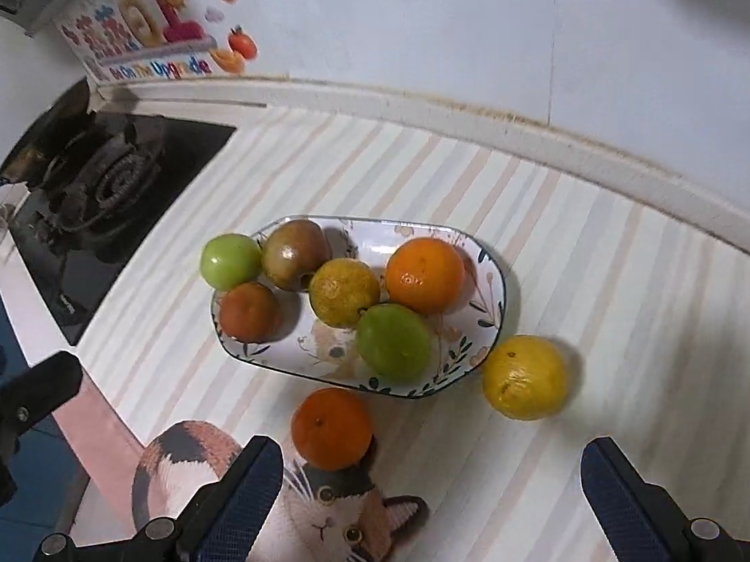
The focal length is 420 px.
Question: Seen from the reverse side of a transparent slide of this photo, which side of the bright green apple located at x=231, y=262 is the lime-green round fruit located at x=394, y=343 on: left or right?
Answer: Left.

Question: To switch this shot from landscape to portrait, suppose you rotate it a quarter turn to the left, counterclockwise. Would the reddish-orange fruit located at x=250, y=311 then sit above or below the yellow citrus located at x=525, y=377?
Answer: Below.

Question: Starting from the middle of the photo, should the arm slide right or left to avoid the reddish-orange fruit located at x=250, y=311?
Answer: Right.

